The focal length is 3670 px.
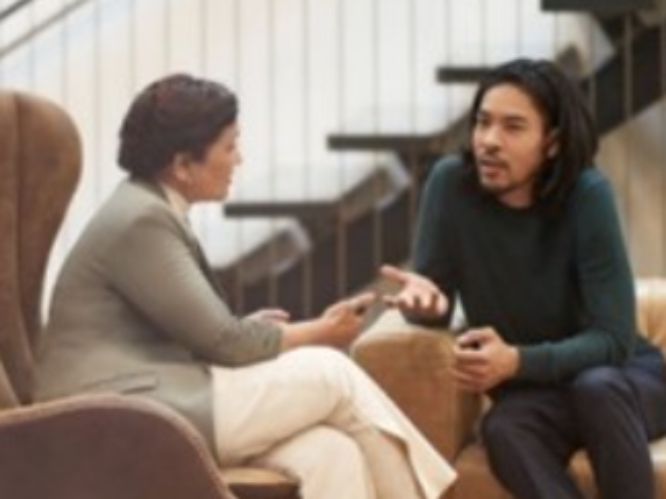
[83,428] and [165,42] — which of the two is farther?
[165,42]

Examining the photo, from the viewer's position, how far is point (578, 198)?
651 cm

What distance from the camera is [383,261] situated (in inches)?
440

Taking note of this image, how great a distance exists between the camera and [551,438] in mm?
6388

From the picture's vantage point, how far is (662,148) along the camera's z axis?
38.0ft

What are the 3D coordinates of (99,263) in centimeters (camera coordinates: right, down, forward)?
(-36, 2, 570)

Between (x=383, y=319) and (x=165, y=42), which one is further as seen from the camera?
(x=165, y=42)

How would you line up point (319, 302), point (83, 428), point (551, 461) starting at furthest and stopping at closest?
point (319, 302), point (551, 461), point (83, 428)

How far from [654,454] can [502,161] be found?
0.58 meters

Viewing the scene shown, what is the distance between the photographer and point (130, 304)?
5720 mm

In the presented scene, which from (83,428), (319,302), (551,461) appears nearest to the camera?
(83,428)

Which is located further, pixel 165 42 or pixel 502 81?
pixel 165 42

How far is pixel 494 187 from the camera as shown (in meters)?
6.52

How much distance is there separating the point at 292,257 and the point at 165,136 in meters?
5.37

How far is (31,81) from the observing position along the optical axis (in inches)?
472

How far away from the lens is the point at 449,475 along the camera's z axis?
5.79m

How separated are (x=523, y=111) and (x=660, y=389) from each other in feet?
1.87

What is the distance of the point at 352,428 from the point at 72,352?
450 millimetres

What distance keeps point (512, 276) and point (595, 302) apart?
172 mm

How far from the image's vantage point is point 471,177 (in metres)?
6.59

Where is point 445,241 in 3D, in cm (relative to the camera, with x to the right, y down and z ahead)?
(20, -1, 660)

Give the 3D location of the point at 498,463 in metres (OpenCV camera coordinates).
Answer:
(0.29, 0.37, 6.36)

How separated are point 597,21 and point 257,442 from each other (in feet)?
18.6
